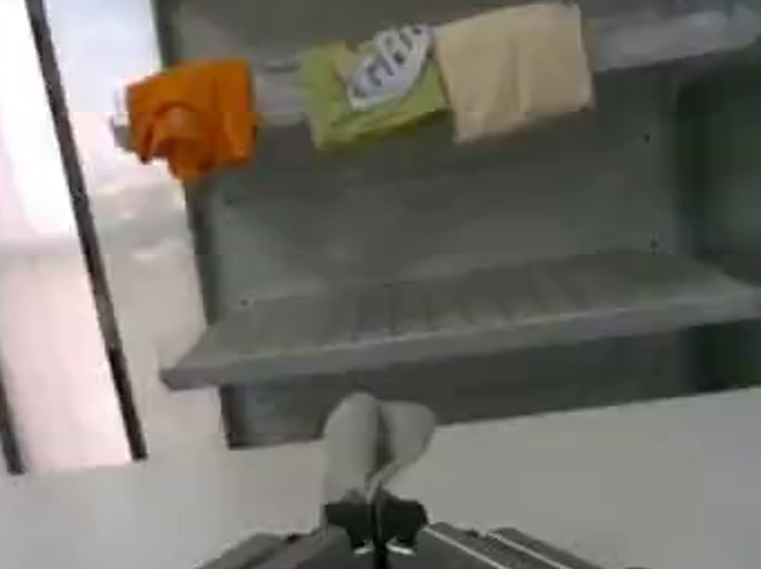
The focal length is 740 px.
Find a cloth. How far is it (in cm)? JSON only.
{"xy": [512, 56], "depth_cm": 98.4}
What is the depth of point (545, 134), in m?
1.349
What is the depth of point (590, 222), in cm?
137.9
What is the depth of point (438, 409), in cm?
147.1
